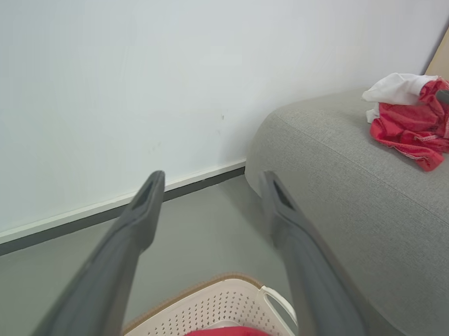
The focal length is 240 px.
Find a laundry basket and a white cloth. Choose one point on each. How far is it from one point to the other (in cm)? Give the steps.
Laundry basket: at (226, 302), depth ~ 44.0 cm
White cloth: at (397, 89), depth ~ 41.3 cm
Gap across the image ~ 49.6 cm
Depth gap = 44.0 - 41.3 = 2.7 cm
Distance = sqrt(gap across the image**2 + depth gap**2) = sqrt(49.6**2 + 2.7**2) = 49.7 cm
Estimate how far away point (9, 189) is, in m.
0.48
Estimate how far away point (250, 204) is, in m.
0.75
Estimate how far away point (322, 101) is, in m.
0.59
